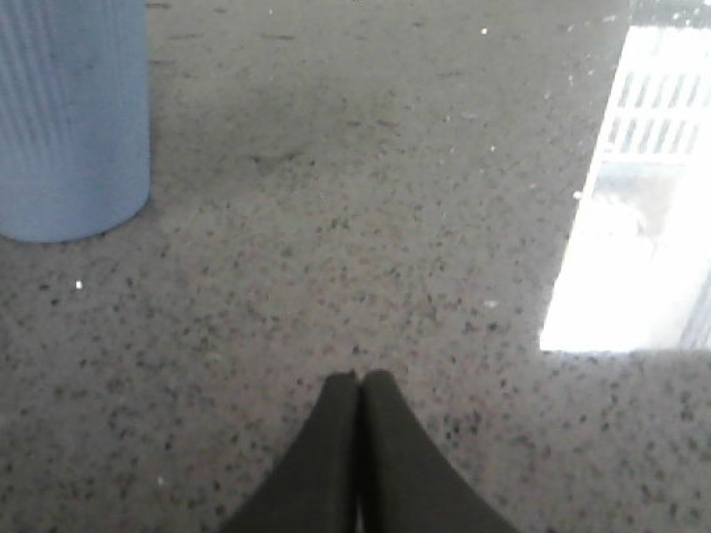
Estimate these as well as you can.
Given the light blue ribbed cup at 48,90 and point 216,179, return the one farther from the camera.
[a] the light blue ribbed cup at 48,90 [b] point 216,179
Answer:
[b]
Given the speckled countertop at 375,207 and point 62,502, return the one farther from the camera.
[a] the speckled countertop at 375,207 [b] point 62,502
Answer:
[a]
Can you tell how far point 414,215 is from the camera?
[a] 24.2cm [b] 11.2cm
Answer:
[a]
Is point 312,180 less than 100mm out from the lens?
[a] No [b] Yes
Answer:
[a]
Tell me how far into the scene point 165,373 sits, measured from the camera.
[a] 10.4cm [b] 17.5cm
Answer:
[b]
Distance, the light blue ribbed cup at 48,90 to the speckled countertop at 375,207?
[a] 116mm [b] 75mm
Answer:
[a]
